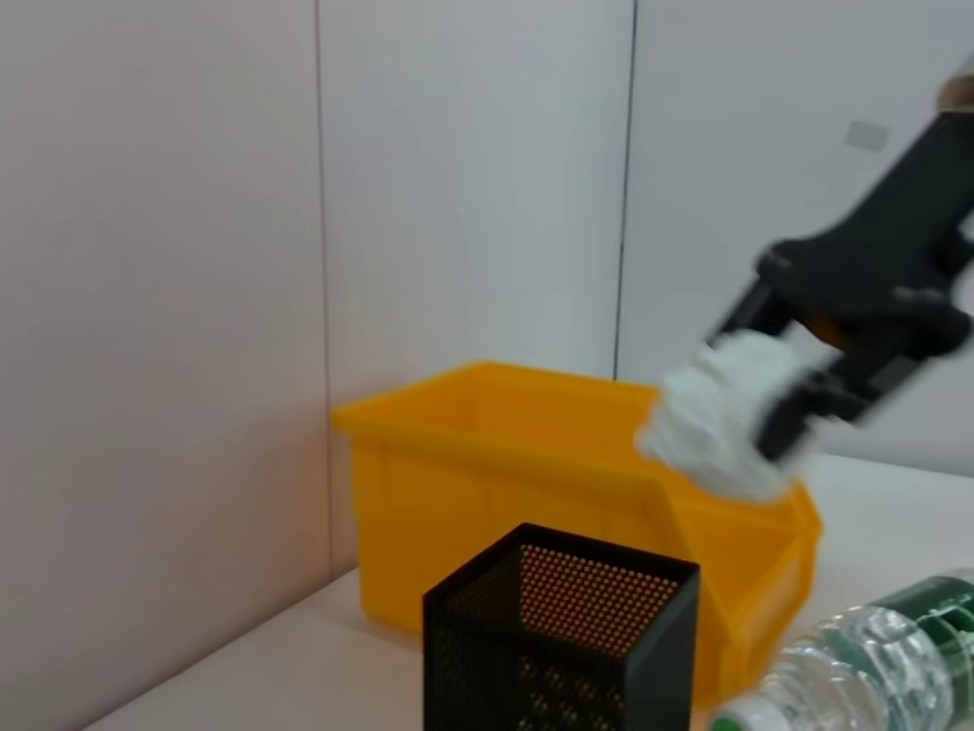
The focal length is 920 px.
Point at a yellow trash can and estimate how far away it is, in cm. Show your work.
Pixel: (502, 486)
Endpoints: (352, 458), (810, 593)
Apparent size = √((810 − 352)² + (593 − 458)²) = 477 px
Real size ≈ 24.1 cm
Distance = focal length × real size / apparent size = 920 × 24.1 / 477 = 46.5 cm
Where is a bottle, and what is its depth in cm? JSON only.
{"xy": [871, 663], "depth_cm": 37.7}
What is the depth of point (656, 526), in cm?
38.3
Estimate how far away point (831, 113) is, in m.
0.750
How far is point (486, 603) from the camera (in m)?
0.336
